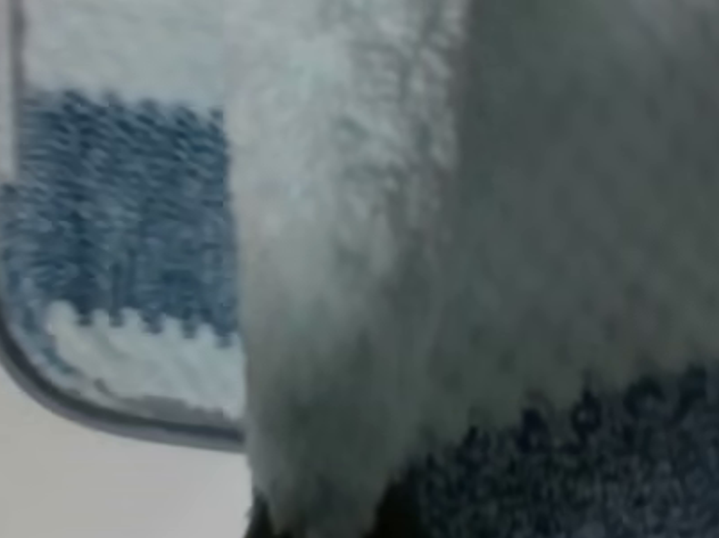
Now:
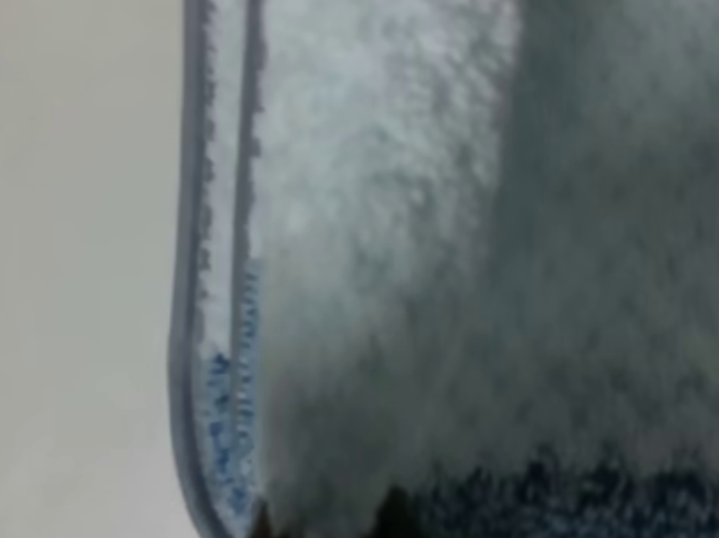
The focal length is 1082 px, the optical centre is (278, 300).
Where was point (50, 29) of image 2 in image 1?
out of view
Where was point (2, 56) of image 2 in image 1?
out of view
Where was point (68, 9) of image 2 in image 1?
out of view
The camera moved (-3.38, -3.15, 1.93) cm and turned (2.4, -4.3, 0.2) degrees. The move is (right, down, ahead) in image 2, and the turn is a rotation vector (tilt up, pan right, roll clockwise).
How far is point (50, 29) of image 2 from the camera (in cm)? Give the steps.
Match in image 1: out of view, so can't triangulate
Estimated depth: about 21.3 cm
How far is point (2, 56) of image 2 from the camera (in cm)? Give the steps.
Match in image 1: out of view, so can't triangulate
Estimated depth: about 21.8 cm
